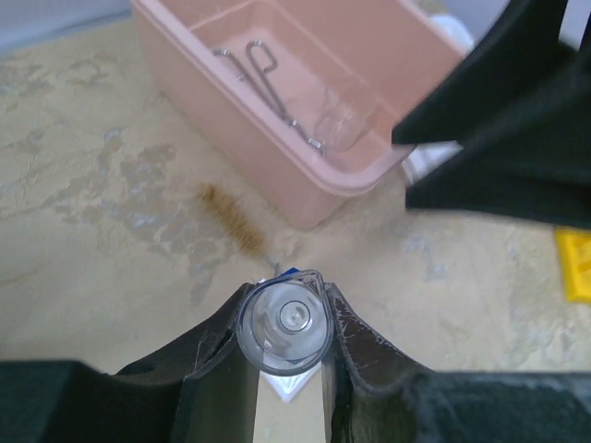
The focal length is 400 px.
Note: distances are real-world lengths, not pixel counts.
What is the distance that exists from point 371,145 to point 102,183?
0.965 feet

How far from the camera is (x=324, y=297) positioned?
0.394 ft

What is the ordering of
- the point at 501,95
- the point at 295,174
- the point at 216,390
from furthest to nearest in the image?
the point at 295,174, the point at 501,95, the point at 216,390

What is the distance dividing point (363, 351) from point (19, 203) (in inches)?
15.33

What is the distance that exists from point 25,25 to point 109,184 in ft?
0.705

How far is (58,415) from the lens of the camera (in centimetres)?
3.3

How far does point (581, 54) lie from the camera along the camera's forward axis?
12.7cm

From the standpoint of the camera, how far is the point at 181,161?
417 millimetres

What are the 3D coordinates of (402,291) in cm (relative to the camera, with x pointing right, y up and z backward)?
(11.1, -7.3, -40.8)

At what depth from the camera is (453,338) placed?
398mm

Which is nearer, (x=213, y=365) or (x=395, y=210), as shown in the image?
(x=213, y=365)

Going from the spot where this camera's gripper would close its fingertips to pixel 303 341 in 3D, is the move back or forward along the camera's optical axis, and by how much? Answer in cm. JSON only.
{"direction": "back", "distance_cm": 4.4}

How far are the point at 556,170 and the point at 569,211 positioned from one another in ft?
0.068

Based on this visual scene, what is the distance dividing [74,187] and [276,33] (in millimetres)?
301

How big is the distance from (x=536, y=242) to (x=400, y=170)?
0.191m

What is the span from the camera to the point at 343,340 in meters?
0.090

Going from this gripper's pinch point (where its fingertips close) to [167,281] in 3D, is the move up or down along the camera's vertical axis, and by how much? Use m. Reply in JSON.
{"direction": "down", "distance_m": 0.029}

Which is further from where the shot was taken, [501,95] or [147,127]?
[147,127]

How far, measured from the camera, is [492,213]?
0.164 meters

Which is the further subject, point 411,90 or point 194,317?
point 411,90

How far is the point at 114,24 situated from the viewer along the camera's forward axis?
18.59 inches

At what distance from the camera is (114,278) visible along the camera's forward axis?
1.166ft

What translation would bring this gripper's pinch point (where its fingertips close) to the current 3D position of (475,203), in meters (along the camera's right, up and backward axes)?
(0.078, 0.034, -0.017)

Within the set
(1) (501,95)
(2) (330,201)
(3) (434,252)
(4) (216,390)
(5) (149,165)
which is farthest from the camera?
(3) (434,252)

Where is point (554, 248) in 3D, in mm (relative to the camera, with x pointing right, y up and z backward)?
(321, -34, -474)

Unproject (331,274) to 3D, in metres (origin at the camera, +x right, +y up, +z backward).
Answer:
(0.037, -0.054, -0.399)

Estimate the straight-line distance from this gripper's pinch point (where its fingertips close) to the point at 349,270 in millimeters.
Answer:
264
